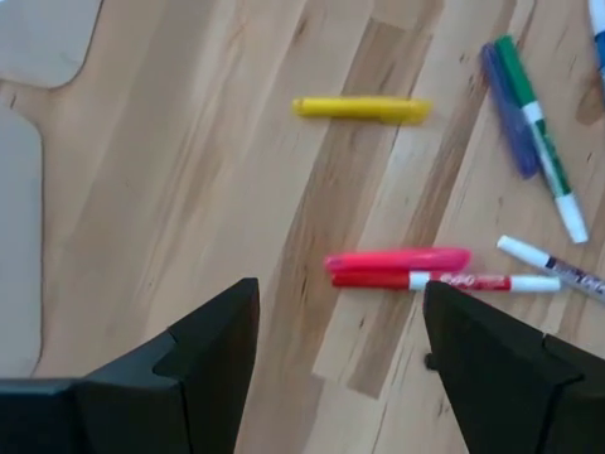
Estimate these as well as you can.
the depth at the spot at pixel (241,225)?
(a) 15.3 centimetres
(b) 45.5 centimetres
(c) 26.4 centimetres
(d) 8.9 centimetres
c
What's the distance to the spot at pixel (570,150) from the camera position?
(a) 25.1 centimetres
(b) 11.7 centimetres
a
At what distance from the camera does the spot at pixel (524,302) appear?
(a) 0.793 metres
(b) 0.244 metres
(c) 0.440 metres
b
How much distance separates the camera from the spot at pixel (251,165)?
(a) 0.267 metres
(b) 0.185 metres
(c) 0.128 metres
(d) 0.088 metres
a
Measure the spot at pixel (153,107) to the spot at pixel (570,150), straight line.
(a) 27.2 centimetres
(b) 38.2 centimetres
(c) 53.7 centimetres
a
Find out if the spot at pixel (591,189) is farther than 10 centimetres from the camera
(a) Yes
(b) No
a
